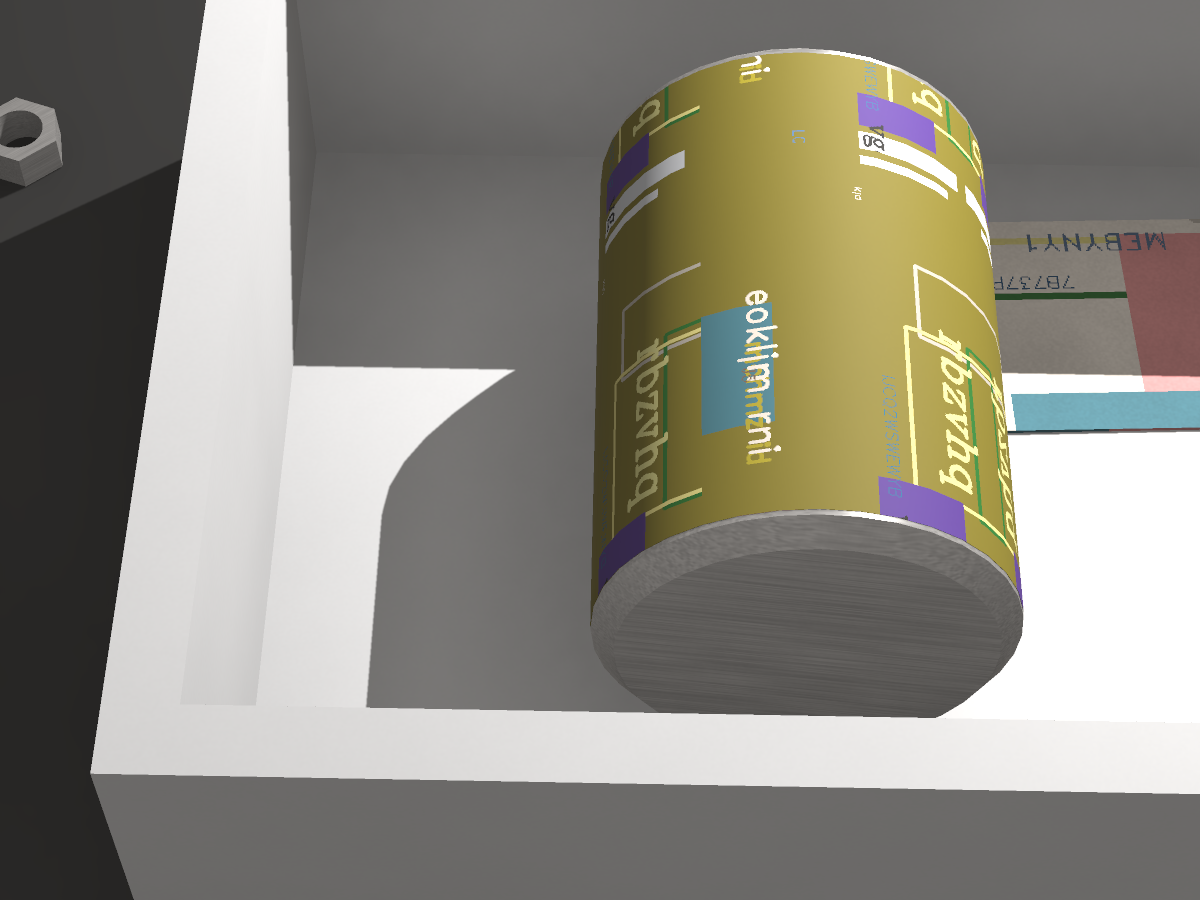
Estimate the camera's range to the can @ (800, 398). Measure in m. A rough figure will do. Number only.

0.41

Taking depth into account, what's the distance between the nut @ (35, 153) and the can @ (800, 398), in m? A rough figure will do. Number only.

0.20

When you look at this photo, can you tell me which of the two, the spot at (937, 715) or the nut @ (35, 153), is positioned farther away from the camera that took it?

nut @ (35, 153)

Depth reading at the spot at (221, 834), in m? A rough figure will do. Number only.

0.39

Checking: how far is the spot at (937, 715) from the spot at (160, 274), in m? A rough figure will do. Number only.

0.19

